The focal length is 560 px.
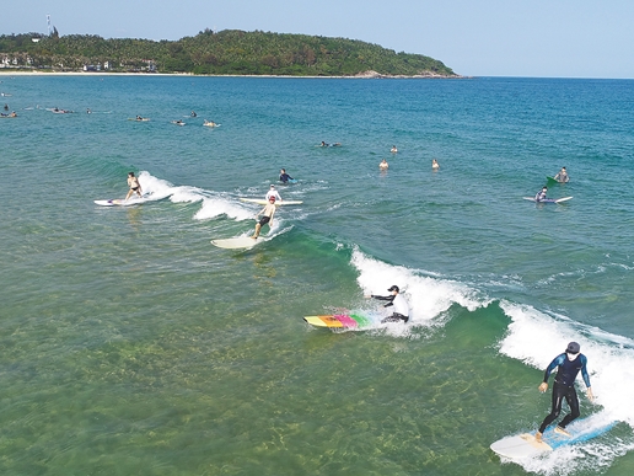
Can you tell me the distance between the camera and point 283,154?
48323 millimetres

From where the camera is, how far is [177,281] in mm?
19409

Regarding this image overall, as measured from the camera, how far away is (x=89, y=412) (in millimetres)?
12246

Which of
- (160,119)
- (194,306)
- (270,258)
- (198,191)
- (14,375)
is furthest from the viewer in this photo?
(160,119)

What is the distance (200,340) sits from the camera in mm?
15410

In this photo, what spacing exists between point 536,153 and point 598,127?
27.5 m

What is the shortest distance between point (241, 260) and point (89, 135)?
138ft

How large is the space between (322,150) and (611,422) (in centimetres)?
4085

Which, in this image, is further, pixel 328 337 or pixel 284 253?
pixel 284 253

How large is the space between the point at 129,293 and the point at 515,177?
29.5 metres

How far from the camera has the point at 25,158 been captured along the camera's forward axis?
4264 centimetres

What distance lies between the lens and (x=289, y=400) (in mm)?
12822

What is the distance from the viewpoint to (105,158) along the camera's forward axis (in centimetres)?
4359

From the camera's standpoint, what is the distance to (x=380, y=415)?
1238cm

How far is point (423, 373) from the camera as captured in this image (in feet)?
46.5

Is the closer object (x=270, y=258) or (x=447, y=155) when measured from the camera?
(x=270, y=258)

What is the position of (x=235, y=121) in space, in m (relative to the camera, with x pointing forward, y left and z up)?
(75.02, 10.94, 15.63)

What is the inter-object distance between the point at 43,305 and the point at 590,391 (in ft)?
49.8

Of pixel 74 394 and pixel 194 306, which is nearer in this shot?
pixel 74 394

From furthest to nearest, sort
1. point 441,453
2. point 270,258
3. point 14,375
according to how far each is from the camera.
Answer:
point 270,258 > point 14,375 > point 441,453

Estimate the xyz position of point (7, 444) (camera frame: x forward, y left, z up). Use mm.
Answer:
(11246, 6167, -4119)

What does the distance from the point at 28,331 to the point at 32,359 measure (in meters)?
1.63

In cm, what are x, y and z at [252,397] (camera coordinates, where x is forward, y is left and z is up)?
(1284, 148, -366)
